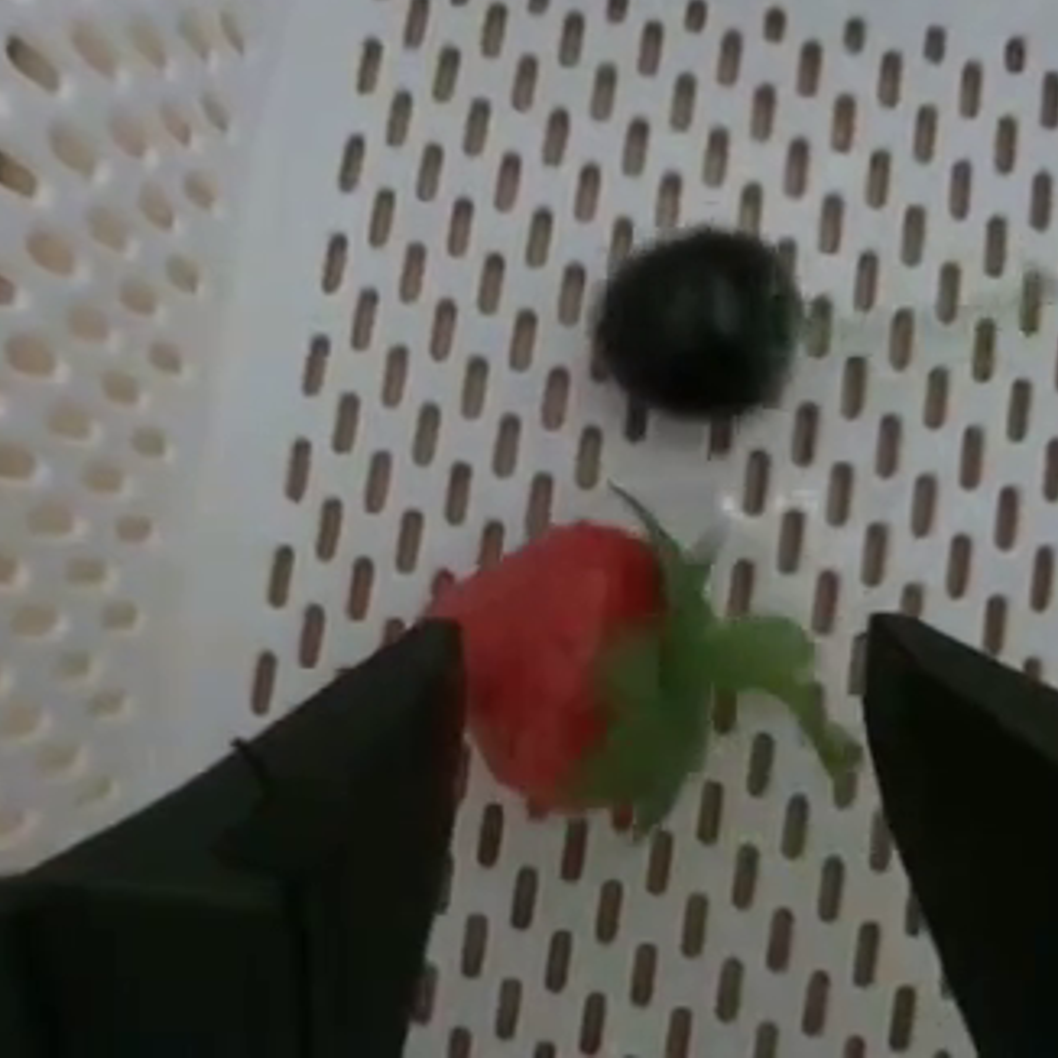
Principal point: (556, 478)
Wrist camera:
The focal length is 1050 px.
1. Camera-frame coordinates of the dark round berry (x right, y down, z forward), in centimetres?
(1.8, -2.0, 14.0)
